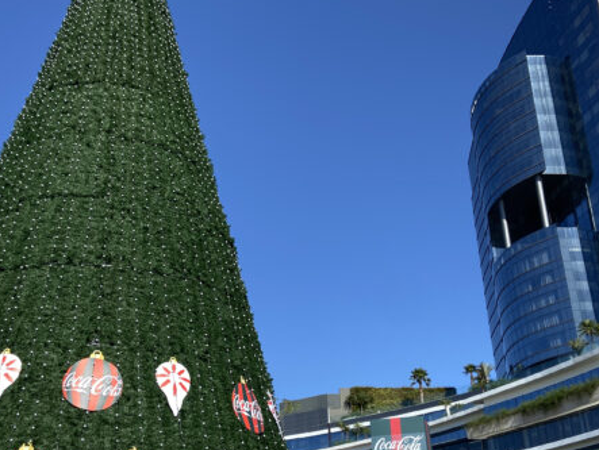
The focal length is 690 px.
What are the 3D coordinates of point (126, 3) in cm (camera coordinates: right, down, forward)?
(-807, -1025, 3236)

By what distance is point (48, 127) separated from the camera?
26.9 metres

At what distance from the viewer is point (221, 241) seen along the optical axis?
89.0 ft

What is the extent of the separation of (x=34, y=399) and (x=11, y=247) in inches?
242

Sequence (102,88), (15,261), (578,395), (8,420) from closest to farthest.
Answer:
(8,420) → (15,261) → (102,88) → (578,395)

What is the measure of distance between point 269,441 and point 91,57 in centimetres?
1767

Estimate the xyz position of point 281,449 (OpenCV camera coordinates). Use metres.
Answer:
(-0.65, 8.15, 24.60)

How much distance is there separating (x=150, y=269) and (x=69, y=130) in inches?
277

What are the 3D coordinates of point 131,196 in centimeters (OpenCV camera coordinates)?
(-619, -104, 2522)

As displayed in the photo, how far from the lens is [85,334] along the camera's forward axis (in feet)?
69.4

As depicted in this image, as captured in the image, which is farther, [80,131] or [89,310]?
[80,131]

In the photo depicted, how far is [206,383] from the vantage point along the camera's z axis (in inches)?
877

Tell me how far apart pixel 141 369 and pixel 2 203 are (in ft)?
29.5

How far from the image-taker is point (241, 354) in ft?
80.2

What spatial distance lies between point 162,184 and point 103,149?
2.63m

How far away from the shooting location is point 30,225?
2392 cm

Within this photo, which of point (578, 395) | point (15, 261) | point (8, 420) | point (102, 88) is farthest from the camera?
point (578, 395)

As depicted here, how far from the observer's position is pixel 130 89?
28.7 m

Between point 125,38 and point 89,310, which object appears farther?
point 125,38

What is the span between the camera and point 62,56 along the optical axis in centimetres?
2979

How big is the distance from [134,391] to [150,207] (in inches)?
293

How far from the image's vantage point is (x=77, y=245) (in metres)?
23.3

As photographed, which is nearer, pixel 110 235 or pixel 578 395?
pixel 110 235
